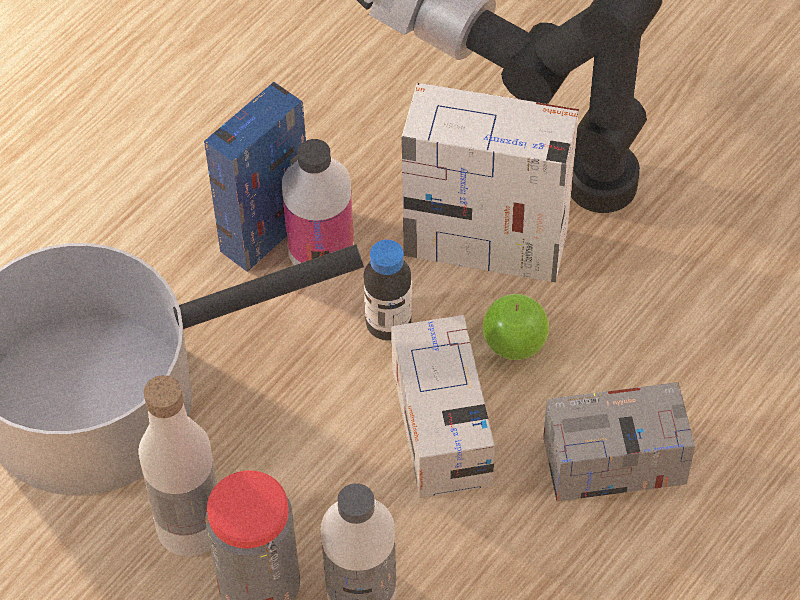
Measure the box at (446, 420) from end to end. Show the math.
True span ≈ 15.6 cm
Edges: (425, 321), (461, 490)
Apparent span = √((461 - 425)² + (490 - 321)²) = 173 px
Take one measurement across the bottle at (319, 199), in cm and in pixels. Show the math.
True span ≈ 6.3 cm
Edges: (283, 203), (351, 197)
Apparent span = √((351 - 283)² + (203 - 197)²) = 68 px
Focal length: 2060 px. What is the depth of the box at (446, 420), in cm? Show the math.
Depth = focal length · true span / apparent span = 2060 · 15.6 / 173 = 185.8 cm
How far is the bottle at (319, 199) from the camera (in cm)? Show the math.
Depth = focal length · true span / apparent span = 2060 · 6.3 / 68 = 190.9 cm
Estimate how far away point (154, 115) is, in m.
2.096
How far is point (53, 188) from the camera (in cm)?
204.6
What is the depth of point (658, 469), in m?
1.821
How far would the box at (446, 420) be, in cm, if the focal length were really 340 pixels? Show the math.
Depth = focal length · true span / apparent span = 340 · 15.6 / 173 = 30.7 cm
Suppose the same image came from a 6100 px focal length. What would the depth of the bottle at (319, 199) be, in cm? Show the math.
Depth = focal length · true span / apparent span = 6100 · 6.3 / 68 = 565.1 cm
